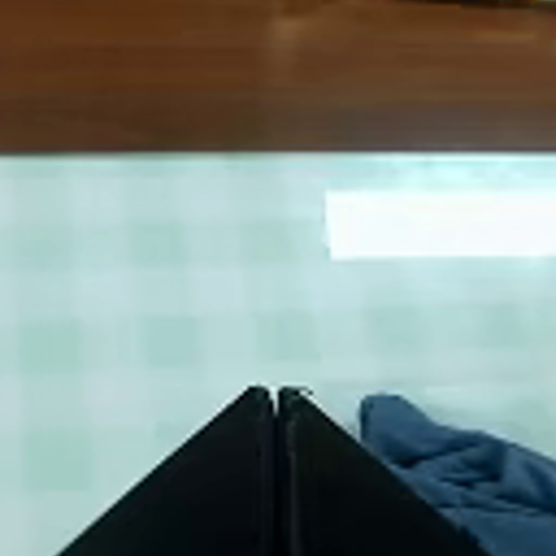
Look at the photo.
What depth would a depth sensor at the camera report for the spot at pixel (362, 275)?
Answer:
72.5 cm.
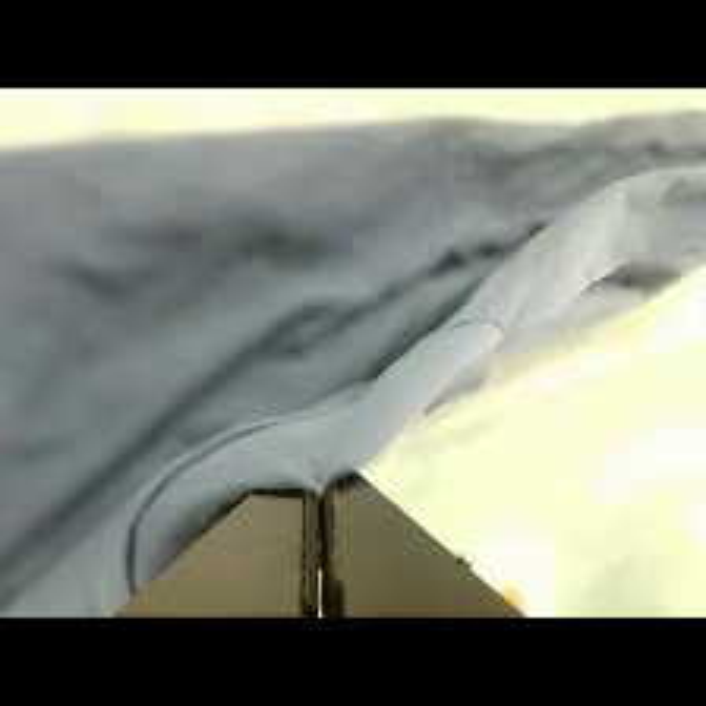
What depth would a depth sensor at the camera report for the spot at pixel (209, 111)?
Answer:
29.8 cm.
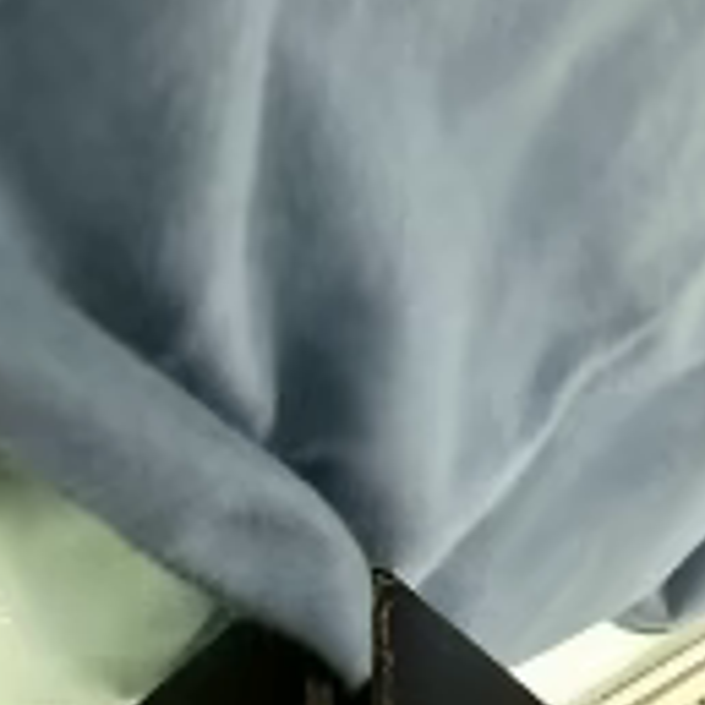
What depth would a depth sensor at the camera report for the spot at pixel (691, 696)?
Answer:
39.6 cm.
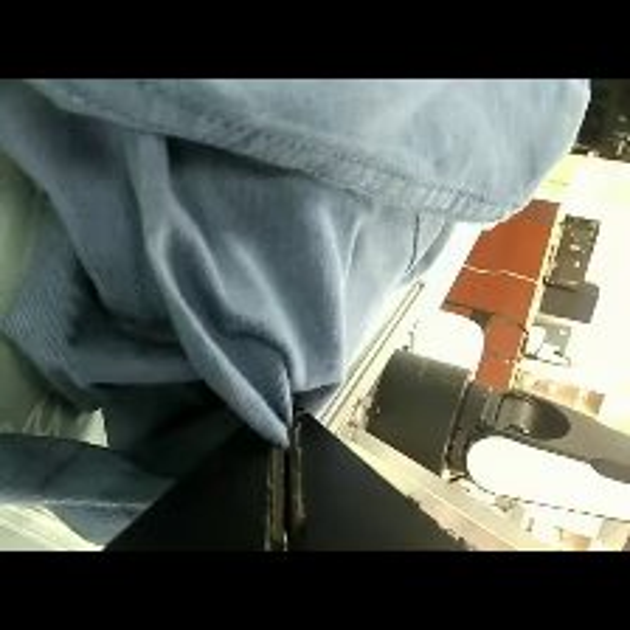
What depth would a depth sensor at the camera report for the spot at pixel (392, 383)?
Answer:
59.5 cm.
